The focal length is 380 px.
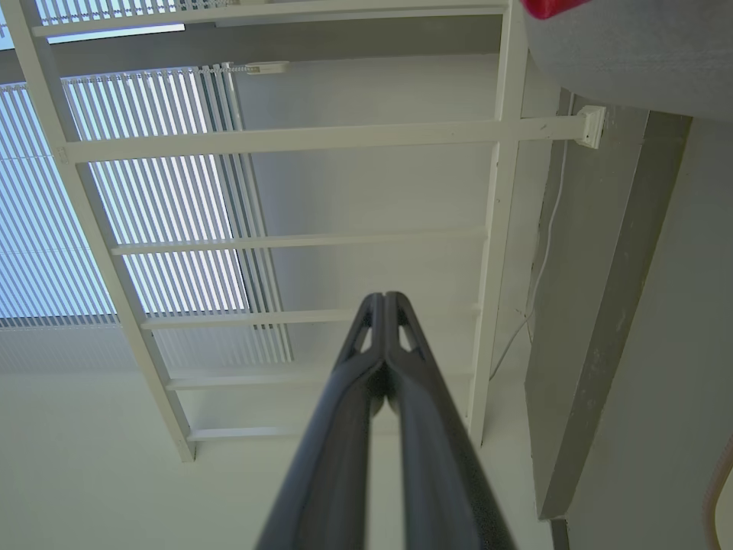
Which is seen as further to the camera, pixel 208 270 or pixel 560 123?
pixel 208 270

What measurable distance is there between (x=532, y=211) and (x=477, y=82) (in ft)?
1.142

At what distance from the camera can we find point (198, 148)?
0.677 m

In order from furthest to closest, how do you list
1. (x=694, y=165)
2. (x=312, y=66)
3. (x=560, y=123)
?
(x=312, y=66)
(x=560, y=123)
(x=694, y=165)

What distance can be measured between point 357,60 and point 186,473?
123.6 centimetres

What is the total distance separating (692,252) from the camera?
537mm

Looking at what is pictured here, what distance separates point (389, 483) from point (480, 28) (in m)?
1.131

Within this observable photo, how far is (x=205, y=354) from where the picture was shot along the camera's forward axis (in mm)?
1140

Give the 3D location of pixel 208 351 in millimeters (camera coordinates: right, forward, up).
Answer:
(-472, 1134, -232)

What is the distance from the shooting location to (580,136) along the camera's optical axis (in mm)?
670

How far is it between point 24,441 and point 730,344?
1816 mm

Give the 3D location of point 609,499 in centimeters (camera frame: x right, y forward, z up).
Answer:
(53.7, 78.9, -49.6)

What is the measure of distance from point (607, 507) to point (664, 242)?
61.6 centimetres

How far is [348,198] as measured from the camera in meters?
0.972

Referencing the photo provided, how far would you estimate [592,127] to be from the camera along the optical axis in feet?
2.122

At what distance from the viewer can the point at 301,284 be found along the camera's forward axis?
109.4 cm

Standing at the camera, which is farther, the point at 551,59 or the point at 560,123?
the point at 560,123

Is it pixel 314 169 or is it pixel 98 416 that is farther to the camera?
pixel 98 416

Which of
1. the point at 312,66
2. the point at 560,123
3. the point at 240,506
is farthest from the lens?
the point at 240,506

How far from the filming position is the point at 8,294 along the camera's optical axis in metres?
1.168

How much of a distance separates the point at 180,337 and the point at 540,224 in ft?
3.423

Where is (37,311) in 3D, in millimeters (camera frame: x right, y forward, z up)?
(-1063, 1196, -118)

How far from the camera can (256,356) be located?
1137 millimetres
